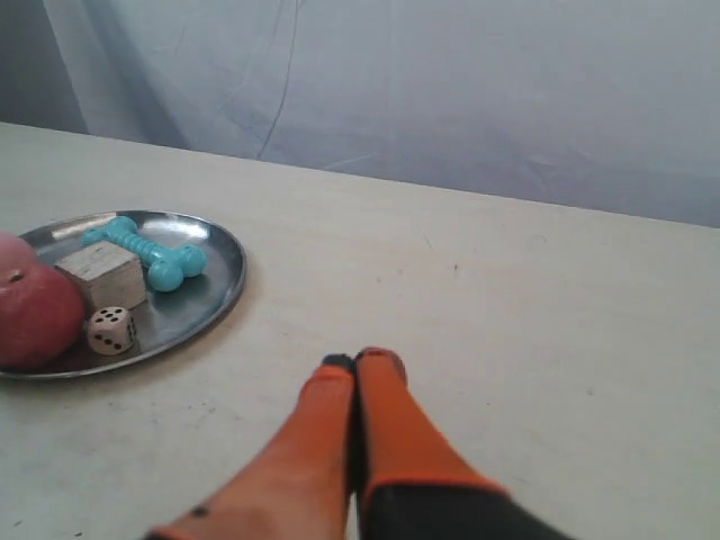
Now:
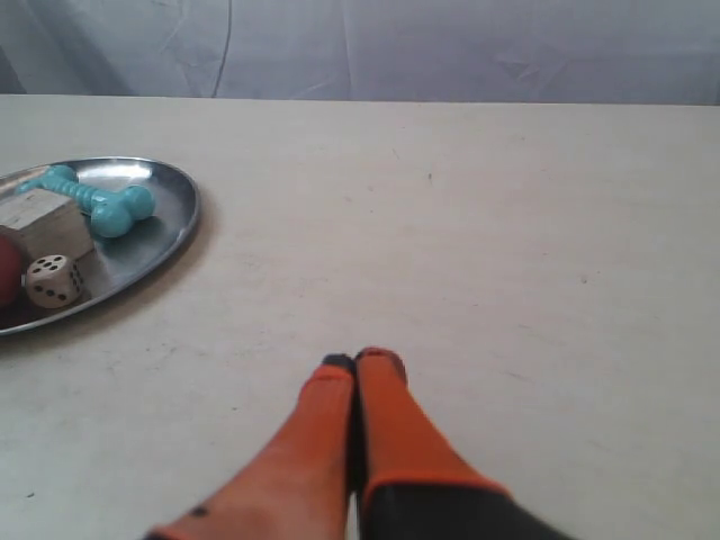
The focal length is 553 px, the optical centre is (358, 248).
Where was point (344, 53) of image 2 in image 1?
[386, 133]
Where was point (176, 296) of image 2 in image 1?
[217, 357]
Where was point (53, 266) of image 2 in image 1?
[114, 317]
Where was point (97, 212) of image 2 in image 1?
[154, 267]
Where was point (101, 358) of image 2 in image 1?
[147, 409]
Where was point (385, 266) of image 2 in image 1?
[408, 352]
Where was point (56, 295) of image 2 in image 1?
[113, 344]
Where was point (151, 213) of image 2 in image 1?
[200, 271]
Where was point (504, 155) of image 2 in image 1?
[526, 255]
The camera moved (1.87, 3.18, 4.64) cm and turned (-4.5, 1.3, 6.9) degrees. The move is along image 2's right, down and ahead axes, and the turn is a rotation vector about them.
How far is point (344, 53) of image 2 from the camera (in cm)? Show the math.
Match in image 1: (386, 133)
Lens distortion: small
Without the rotation = (386, 133) rotated by (4.5, -1.3, -6.9) degrees = (357, 85)
Parallax in y = 85 - 53 = 32 px
Pixels from centre = 85 - 248 = -163 px
Depth = (focal length × move down - pixels from centre × move ahead) / parallax = (553 × 3.18 - (-163) × 4.64) / 32 = (1758.54 - (-756.32)) / 32 = 2514.86 / 32 = 78.6 cm
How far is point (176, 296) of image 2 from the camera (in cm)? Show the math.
Match in image 1: (217, 357)
Lens distortion: small
Without the rotation = (217, 357) rotated by (4.5, -1.3, -6.9) degrees = (217, 330)
Parallax in x = 217 - 176 = 41 px
Pixels from centre = 217 - 358 = -141 px
Depth = (focal length × move right - pixels from centre × move ahead) / parallax = (553 × 1.87 - (-141) × 4.64) / 41 = (1034.11 - (-654.24)) / 41 = 1688.35 / 41 = 41.2 cm
